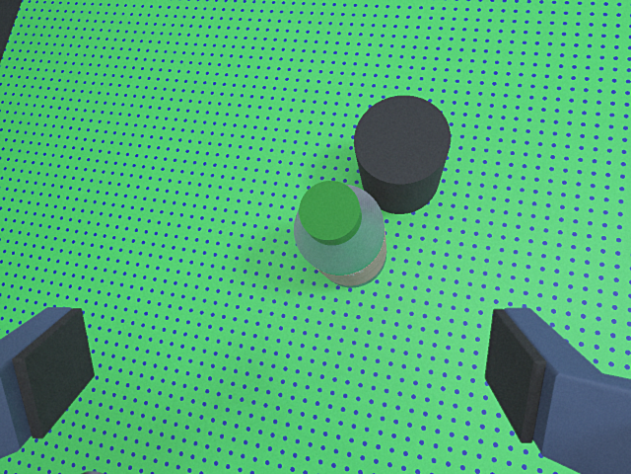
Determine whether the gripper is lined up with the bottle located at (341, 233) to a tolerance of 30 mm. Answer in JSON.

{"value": true}

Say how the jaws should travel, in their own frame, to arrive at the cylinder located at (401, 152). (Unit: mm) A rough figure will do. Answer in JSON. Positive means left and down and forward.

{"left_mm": -55, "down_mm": -25, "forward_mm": 173}

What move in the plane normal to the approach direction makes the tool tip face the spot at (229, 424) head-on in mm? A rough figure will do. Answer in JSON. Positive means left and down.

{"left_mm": 59, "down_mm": 166}

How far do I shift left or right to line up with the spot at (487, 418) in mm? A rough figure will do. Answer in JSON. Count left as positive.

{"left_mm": -116}

